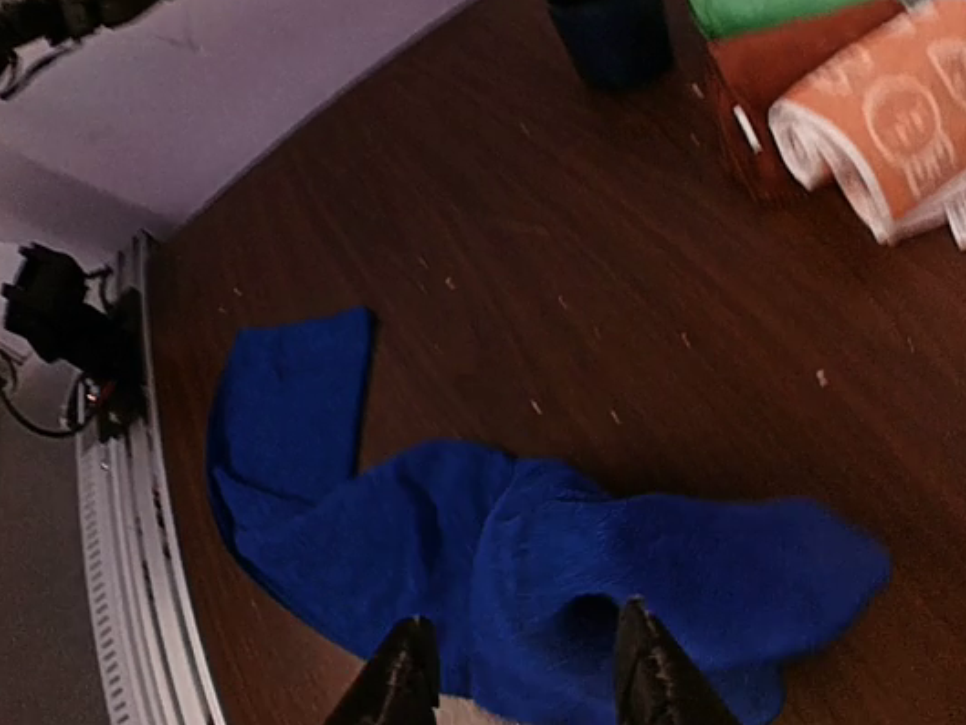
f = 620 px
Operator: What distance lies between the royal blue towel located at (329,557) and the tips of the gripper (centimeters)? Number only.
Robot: 28.0
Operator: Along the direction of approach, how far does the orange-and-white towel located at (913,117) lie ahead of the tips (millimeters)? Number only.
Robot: 223
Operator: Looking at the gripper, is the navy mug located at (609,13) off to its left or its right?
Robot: right
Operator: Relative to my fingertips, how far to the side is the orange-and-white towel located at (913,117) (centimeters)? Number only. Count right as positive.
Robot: 20.4
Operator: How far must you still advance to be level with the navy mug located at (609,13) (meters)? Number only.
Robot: 0.398
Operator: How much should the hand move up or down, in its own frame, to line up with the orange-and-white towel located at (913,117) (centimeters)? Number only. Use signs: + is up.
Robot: 7.5
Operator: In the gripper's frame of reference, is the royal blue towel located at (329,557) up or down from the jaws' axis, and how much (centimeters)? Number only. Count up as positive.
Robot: -17.6
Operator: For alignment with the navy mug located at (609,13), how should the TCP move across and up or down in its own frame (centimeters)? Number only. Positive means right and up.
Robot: 6.2, 12.3
